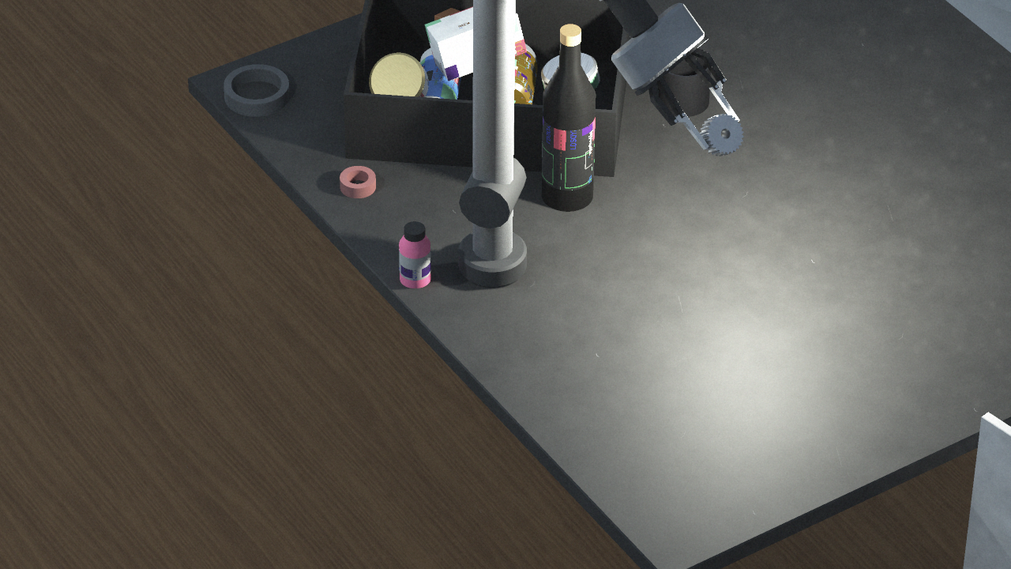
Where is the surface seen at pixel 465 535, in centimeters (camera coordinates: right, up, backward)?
(-6.7, -42.3, -620.3)

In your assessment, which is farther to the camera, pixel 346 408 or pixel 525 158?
pixel 346 408

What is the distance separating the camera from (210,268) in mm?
6727

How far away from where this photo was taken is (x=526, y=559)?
616.1cm

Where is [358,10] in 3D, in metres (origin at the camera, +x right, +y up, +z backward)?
(-0.294, 0.546, -7.329)

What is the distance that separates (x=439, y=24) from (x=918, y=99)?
0.738 metres

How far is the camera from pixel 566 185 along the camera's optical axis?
533.3 cm

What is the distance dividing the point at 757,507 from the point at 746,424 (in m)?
0.162

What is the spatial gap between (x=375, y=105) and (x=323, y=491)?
1.094 m

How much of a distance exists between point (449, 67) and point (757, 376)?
0.722m

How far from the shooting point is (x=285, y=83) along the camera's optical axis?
18.228 feet

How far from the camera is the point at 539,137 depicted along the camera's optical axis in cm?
539.4

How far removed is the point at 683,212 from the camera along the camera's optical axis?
211.21 inches

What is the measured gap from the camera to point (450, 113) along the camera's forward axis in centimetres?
538.1

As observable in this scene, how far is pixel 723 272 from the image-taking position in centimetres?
526.4

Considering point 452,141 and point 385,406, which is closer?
point 452,141

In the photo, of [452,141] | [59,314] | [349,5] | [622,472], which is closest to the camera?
[622,472]
